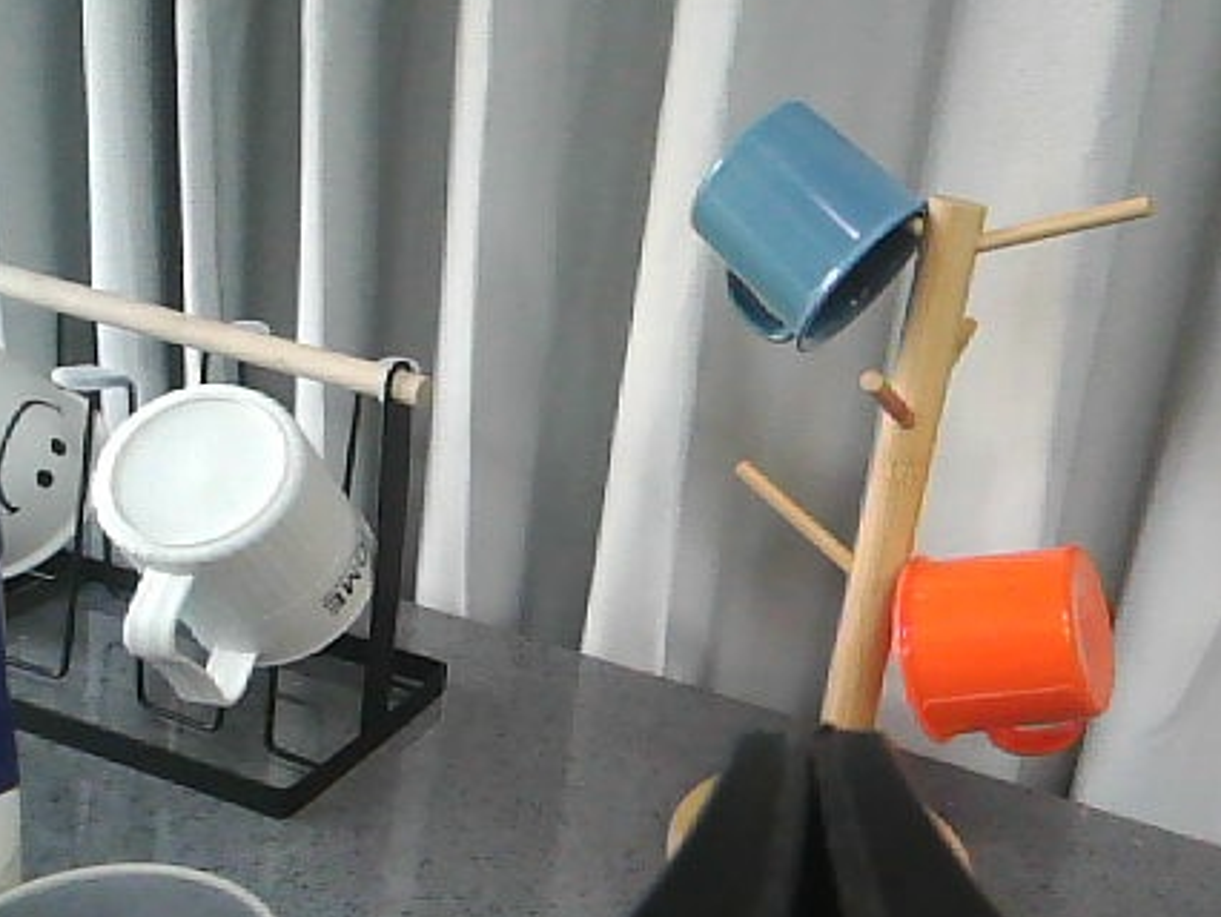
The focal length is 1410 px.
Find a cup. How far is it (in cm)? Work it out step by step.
Position in the image: (798, 210)
Opposite edges: (717, 161), (876, 297)
Apparent size = sqrt((876 - 717)^2 + (297 - 161)^2) = 209 px
Actual size ≈ 8.0 cm
Distance from the camera = focal length * actual size / apparent size = 1410 * 8.0 / 209 = 54.0 cm
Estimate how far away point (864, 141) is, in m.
0.682
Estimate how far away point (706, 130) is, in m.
0.649
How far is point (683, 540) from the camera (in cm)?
73.2
